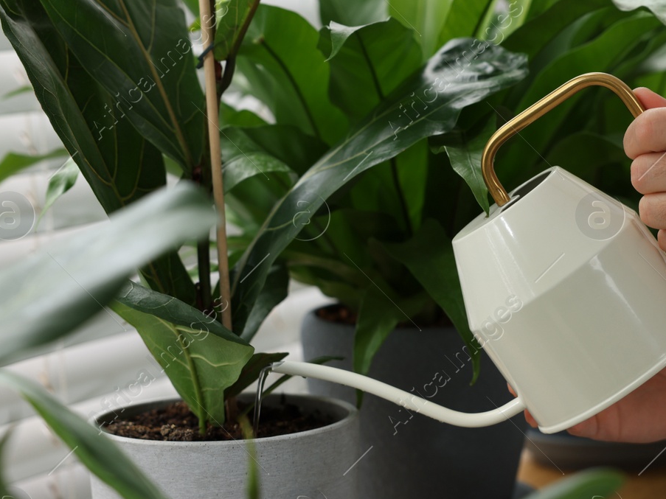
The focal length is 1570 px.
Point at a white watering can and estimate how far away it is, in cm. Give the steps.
Pixel: (559, 295)
Opposite edges: (456, 422), (641, 107)
Size in the image = sqrt((641 - 456)**2 + (422 - 107)**2) = 365 px
Actual size ~ 20.3 cm
Distance from the camera = focal length * actual size / size in the image = 1570 * 20.3 / 365 = 87.3 cm
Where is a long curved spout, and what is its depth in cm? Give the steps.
Pixel: (400, 394)
Opposite edges: (275, 363), (515, 415)
Size in the image = sqrt((515 - 275)**2 + (415 - 363)**2) = 246 px
Actual size ~ 14.9 cm
Distance from the camera = focal length * actual size / size in the image = 1570 * 14.9 / 246 = 95.1 cm
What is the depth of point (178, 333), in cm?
87.4
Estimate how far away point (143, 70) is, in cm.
92.4
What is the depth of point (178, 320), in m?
0.869
